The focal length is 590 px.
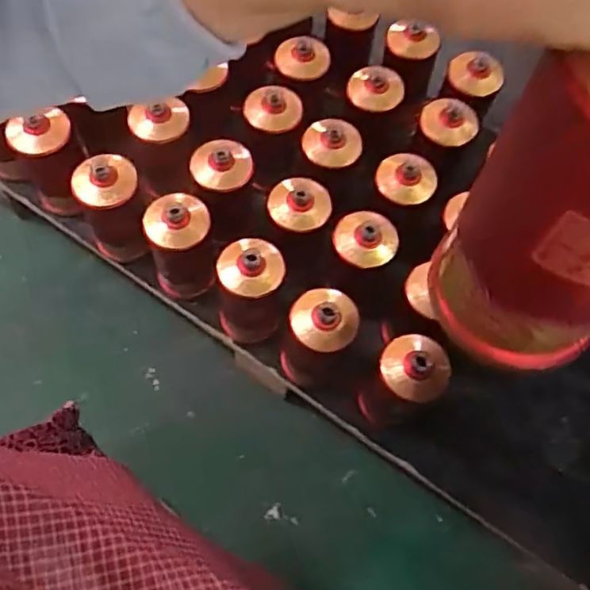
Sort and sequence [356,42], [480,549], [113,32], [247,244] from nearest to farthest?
[113,32] < [247,244] < [480,549] < [356,42]

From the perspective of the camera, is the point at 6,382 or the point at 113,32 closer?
the point at 113,32

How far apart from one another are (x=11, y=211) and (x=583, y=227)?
1.038 meters

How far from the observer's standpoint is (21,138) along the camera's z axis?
2.719 ft

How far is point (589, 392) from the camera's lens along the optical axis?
859mm

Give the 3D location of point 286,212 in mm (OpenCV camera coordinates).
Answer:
(-11, -114, 812)

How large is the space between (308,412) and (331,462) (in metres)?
0.085

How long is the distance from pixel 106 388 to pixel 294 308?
1.328 ft

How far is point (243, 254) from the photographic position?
765mm

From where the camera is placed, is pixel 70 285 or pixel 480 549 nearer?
pixel 480 549

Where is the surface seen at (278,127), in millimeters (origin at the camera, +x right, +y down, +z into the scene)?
(-25, -254, 898)

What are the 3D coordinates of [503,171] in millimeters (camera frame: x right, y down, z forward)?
(84, -50, 239)

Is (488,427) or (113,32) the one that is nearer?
(113,32)

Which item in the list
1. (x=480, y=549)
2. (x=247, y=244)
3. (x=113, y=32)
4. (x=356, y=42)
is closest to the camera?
(x=113, y=32)

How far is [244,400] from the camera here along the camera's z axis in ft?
3.175

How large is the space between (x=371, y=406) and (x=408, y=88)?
53.1 centimetres

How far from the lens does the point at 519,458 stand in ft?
2.895

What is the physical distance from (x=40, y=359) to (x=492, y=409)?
738 millimetres

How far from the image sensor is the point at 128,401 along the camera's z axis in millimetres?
972

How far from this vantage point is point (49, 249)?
1043mm

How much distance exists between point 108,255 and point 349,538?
0.586 meters

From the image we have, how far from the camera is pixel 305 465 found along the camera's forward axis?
93.5cm

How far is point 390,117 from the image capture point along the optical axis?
1.015 metres
